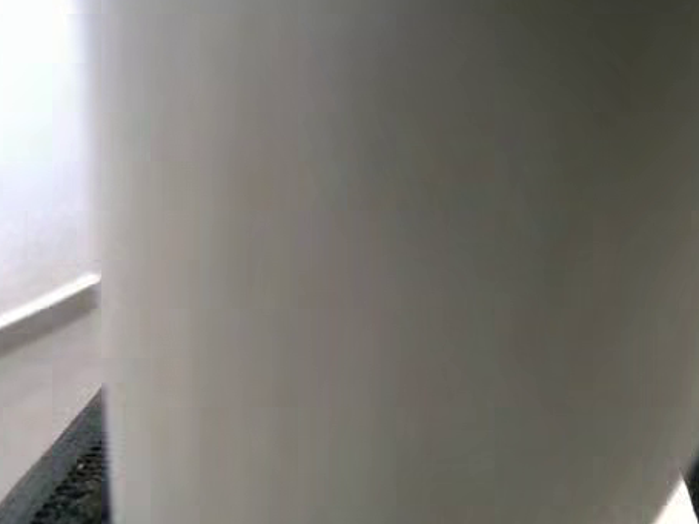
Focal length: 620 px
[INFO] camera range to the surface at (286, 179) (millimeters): 41
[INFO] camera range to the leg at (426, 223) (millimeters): 37
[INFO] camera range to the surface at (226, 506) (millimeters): 50
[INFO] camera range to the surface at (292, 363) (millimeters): 44
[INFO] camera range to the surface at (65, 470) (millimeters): 64
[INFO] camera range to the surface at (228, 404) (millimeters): 47
